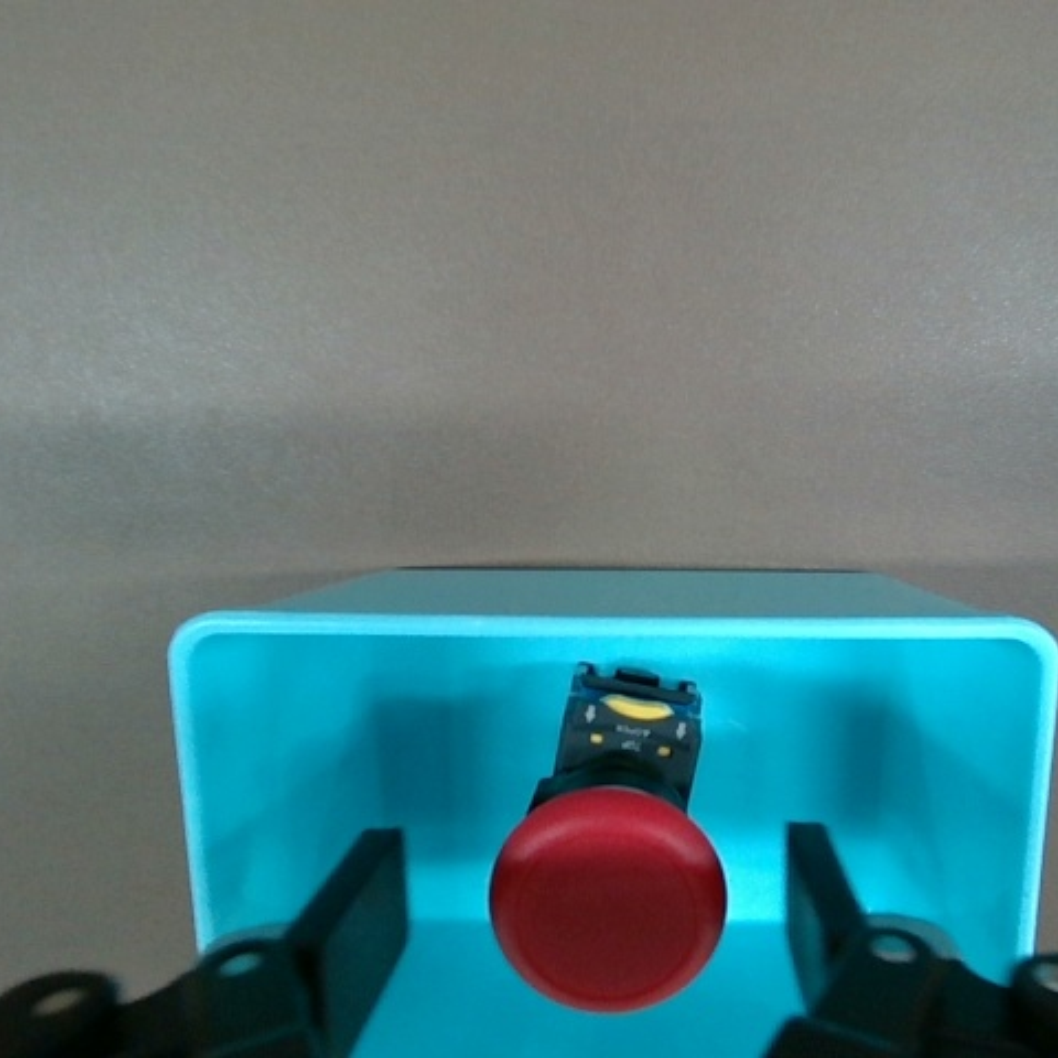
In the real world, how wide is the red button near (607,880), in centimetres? Roughly 4 cm
